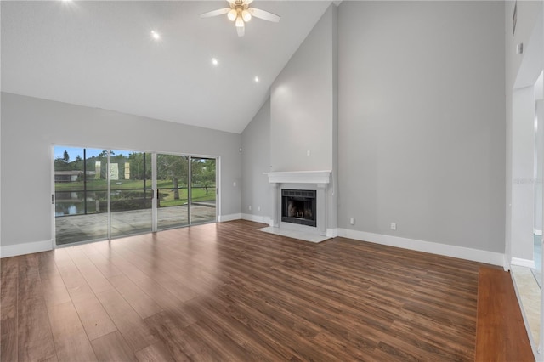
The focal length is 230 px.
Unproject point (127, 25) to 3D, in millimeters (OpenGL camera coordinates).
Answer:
(-2431, 2617, -3861)

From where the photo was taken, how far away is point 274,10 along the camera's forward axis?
4.84 meters

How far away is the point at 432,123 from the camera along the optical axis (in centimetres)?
410

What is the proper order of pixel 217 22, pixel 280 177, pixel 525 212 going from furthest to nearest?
pixel 280 177, pixel 217 22, pixel 525 212

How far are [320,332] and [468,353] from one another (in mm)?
1114

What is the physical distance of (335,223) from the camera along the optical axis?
5309mm

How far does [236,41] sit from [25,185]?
16.4 ft

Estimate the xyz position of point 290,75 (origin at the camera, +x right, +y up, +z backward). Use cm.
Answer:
(48, 276, -597)

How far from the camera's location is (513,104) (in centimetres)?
286

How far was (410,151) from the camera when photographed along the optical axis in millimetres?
4344

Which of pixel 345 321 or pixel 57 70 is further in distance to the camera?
pixel 57 70

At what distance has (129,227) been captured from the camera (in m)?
5.94

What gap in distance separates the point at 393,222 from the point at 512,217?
1834mm

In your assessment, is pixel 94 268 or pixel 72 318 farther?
pixel 94 268

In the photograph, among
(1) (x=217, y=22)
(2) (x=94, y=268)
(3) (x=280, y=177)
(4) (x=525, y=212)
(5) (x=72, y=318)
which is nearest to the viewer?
(5) (x=72, y=318)

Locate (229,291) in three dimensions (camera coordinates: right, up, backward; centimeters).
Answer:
(-52, -134, -279)

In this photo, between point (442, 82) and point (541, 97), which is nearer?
point (541, 97)

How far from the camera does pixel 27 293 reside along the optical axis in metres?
2.79

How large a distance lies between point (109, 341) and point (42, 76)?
4.74 m

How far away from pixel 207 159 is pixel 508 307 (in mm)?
6897

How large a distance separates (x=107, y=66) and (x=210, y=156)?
338 centimetres

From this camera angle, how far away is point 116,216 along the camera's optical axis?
5.67m

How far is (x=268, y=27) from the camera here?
16.5 feet
